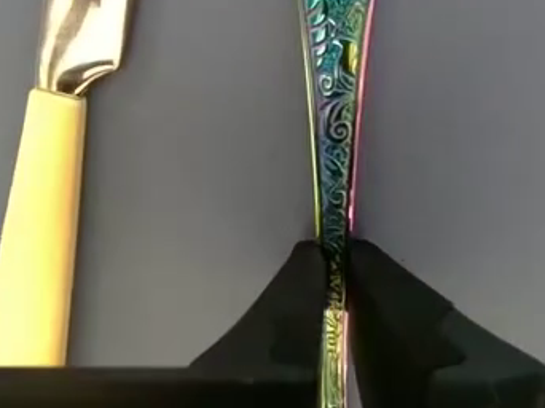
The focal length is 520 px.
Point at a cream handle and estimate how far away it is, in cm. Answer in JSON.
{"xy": [32, 276], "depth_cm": 10.2}
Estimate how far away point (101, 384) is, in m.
0.034
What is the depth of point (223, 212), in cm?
9.5
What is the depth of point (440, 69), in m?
0.082
